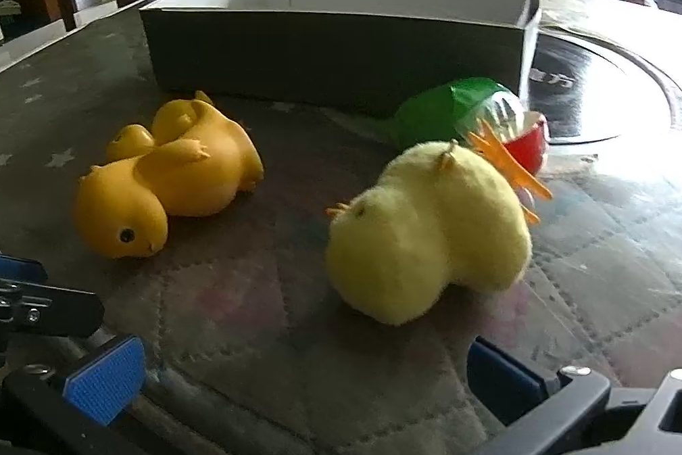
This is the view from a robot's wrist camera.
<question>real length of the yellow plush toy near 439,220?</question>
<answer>~7.4 cm.</answer>
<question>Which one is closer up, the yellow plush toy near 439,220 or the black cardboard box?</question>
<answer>The yellow plush toy.</answer>
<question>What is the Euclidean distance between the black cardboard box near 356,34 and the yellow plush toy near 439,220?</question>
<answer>~17.3 cm.</answer>
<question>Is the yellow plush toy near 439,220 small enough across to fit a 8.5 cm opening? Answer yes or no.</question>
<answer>Yes.</answer>
